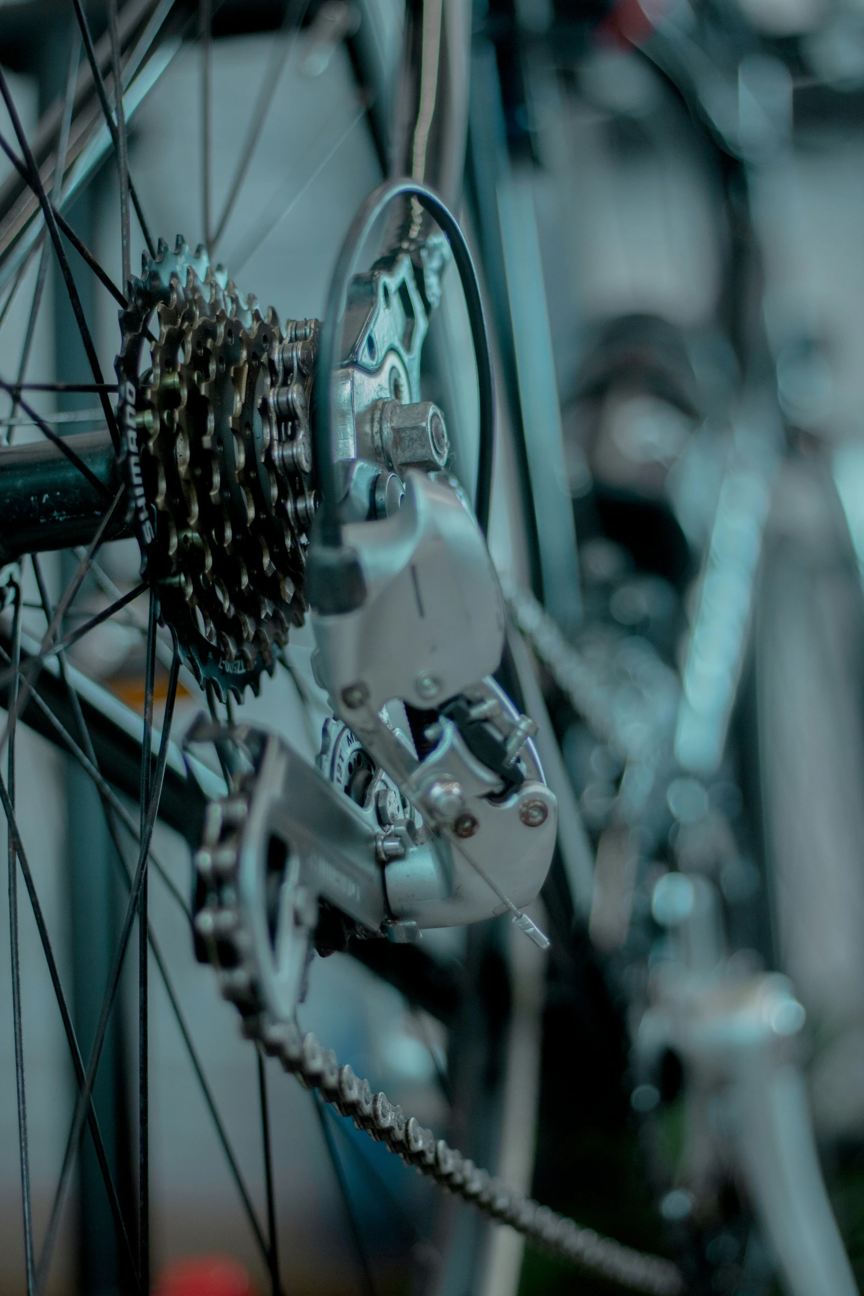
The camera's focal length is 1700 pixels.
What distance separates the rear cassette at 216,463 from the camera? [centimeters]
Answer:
Approximately 38 cm.
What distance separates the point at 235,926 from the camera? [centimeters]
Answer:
Approximately 30 cm.
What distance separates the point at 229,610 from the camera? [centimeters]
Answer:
Approximately 40 cm.
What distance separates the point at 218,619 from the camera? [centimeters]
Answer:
Approximately 41 cm.
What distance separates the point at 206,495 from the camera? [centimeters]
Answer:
Approximately 39 cm.
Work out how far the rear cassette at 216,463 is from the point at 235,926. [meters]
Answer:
roughly 0.13 m
